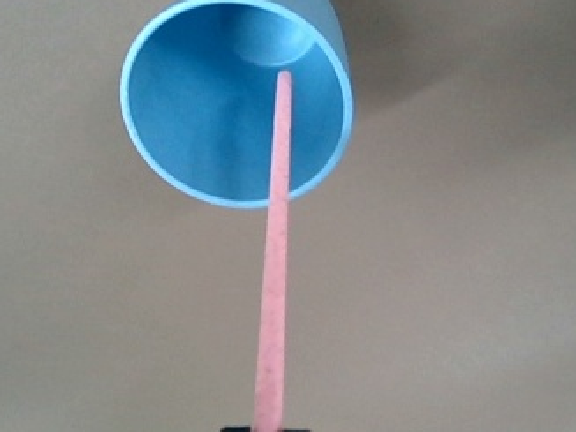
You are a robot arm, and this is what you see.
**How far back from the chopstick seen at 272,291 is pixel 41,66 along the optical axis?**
15.5 centimeters.

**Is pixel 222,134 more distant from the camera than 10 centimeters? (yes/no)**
Yes.

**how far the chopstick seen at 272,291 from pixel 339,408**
29.4 centimeters.

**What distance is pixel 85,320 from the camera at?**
43.1 centimeters.

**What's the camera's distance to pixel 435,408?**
44.7 centimeters.

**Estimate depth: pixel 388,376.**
43.4 centimeters.

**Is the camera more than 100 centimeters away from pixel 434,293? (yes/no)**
No.

